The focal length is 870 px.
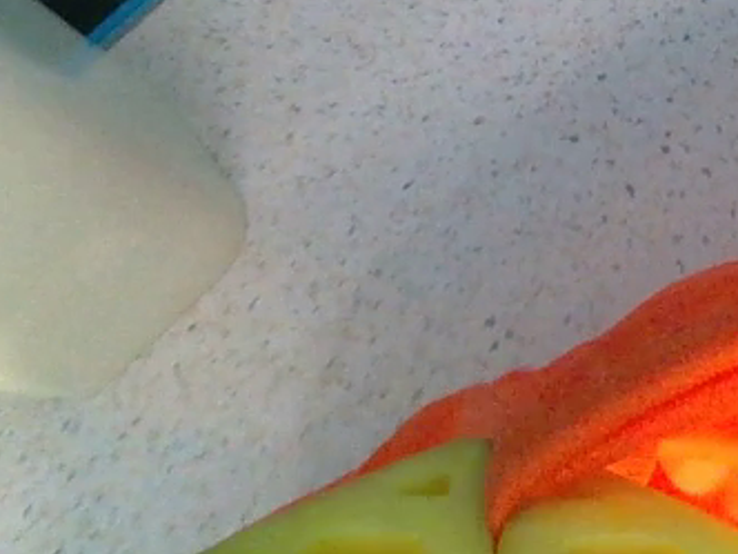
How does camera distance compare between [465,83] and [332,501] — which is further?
[465,83]

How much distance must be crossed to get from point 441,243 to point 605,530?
27.3 cm

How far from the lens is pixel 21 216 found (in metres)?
0.298

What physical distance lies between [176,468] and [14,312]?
0.090 meters

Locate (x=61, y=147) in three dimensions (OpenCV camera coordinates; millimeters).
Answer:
(-99, -43, 291)

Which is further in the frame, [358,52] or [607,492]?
[358,52]

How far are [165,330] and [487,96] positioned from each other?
0.170m

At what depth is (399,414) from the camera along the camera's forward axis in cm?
33.1

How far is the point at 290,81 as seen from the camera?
15.78 inches

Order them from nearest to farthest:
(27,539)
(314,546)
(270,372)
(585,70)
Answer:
1. (314,546)
2. (585,70)
3. (270,372)
4. (27,539)

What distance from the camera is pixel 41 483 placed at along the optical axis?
0.398 meters

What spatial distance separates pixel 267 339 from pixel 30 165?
121mm

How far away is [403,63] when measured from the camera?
1.231 feet

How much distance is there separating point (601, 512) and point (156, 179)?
0.282 meters

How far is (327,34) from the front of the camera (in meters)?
0.398

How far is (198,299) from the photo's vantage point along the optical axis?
1.272 feet

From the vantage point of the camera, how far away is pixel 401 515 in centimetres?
7.7

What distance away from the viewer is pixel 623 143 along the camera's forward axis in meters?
0.319

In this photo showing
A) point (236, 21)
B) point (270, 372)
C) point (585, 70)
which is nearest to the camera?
point (585, 70)

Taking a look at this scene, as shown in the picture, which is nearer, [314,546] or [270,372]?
[314,546]

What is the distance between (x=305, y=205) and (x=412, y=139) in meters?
0.054

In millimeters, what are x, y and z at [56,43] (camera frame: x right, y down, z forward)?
(-113, -86, 324)

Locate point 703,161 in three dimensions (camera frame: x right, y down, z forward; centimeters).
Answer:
(12.3, -4.2, 30.3)
